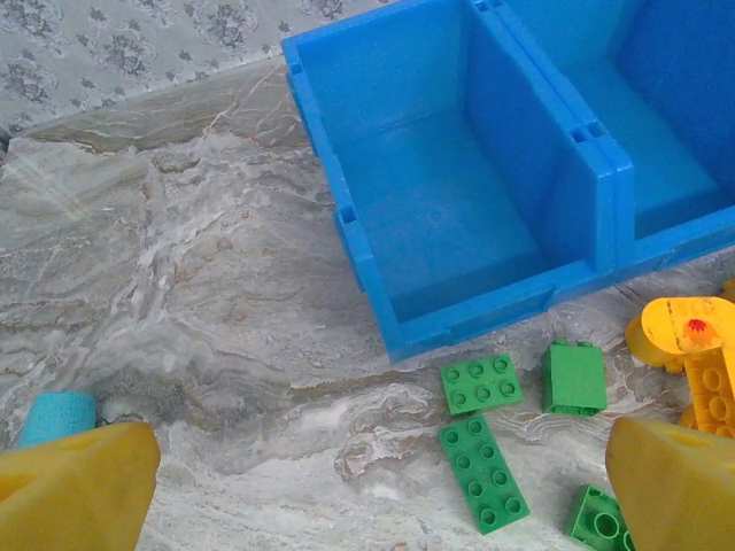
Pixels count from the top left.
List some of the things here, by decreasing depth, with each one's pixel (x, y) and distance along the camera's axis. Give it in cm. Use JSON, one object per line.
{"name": "blue plastic bin", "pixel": [488, 164], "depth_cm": 39.1}
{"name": "green toy brick", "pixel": [492, 382], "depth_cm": 29.6}
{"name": "yellow toy brick", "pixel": [694, 335], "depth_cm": 27.9}
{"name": "green toy brick", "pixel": [573, 377], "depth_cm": 27.9}
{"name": "green toy brick", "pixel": [488, 486], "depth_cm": 27.0}
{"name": "green toy brick", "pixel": [595, 519], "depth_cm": 25.3}

